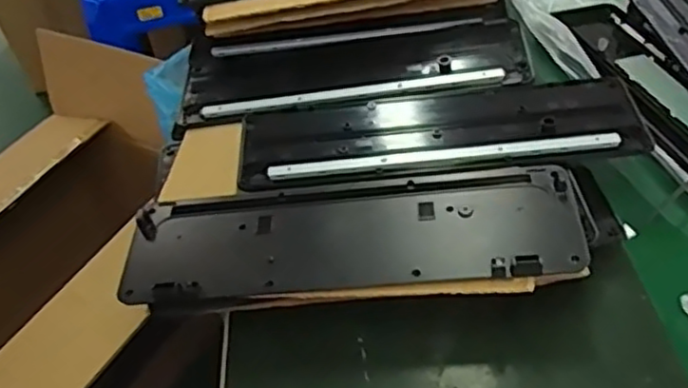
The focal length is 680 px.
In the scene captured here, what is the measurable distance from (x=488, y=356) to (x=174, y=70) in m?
0.59

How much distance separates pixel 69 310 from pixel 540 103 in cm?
75.0

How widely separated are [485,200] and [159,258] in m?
0.27

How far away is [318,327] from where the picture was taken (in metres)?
0.55

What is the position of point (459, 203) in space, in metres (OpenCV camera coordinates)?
(0.093, 0.008, 0.548)

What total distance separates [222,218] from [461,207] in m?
0.20

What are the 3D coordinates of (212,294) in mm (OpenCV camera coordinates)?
(-100, 77, 522)

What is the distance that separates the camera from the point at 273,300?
527mm

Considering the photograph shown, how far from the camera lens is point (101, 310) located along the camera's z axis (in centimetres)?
102.4

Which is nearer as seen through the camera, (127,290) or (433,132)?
(127,290)

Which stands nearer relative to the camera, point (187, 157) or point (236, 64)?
point (187, 157)

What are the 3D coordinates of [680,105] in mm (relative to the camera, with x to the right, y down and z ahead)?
(344, -91, 700)

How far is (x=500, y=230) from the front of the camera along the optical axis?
1.729ft

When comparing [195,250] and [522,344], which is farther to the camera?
[195,250]

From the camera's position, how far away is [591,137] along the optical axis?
583 mm

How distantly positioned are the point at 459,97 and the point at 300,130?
0.505ft

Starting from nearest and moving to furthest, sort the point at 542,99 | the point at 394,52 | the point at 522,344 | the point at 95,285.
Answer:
the point at 522,344
the point at 542,99
the point at 394,52
the point at 95,285

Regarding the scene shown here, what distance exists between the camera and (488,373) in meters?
0.50

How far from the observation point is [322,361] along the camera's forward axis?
528 mm

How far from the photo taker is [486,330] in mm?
526

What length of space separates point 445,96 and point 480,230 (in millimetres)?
175

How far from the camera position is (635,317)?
0.52 m

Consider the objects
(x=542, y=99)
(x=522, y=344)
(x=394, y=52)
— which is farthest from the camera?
(x=394, y=52)
